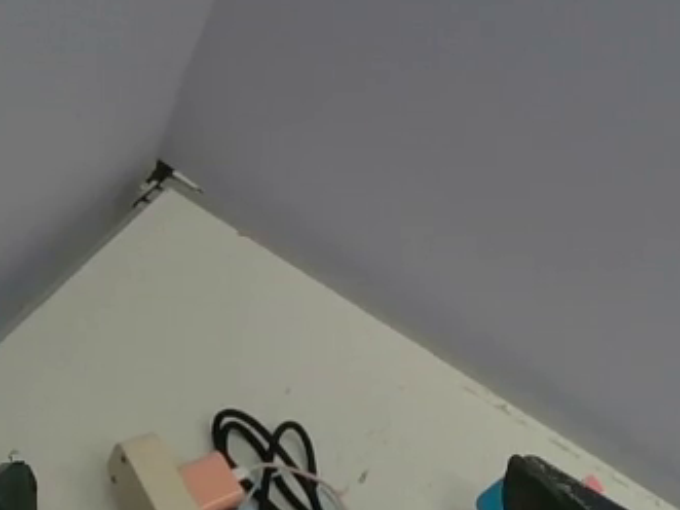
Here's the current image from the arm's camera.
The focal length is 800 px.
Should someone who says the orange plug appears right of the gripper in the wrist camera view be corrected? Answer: yes
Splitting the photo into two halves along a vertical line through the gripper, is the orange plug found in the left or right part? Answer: left
